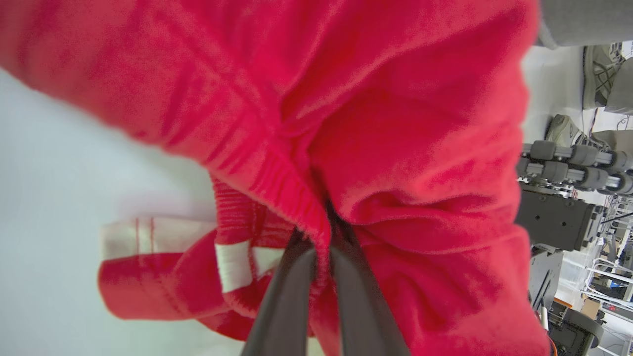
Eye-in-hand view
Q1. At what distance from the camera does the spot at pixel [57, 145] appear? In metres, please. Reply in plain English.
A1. Seen from the camera, the spot at pixel [57, 145] lies at a depth of 0.075 m.

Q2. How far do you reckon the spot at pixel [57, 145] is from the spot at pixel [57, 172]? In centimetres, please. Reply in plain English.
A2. As the crow flies, the spot at pixel [57, 145] to the spot at pixel [57, 172] is 1.0 cm.

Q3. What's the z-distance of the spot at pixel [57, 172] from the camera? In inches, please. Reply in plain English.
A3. The spot at pixel [57, 172] lies at roughly 3.1 in from the camera.

